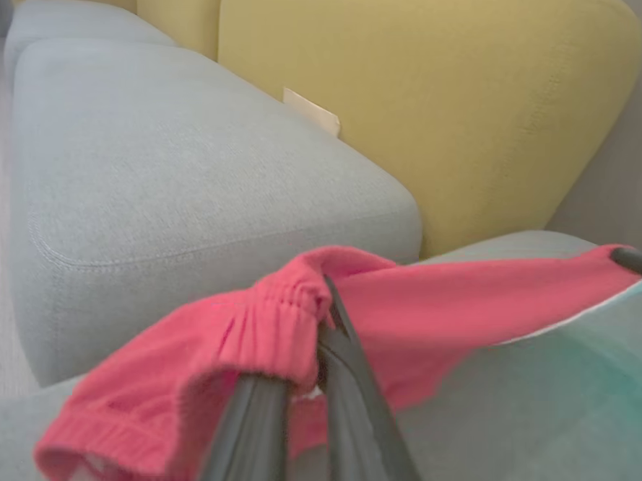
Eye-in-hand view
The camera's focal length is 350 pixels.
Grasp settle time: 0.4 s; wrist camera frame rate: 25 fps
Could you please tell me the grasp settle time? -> The grasp settle time is 0.4 s.
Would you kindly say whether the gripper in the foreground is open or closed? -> Closed on the fabric.
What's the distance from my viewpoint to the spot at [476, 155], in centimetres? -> 56.1cm
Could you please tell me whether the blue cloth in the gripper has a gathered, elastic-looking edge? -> It does, but the cloth is pinkish red.
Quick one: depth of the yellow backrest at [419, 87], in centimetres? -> 61.9cm
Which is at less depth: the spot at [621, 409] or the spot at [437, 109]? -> the spot at [621, 409]
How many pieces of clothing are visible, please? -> One.
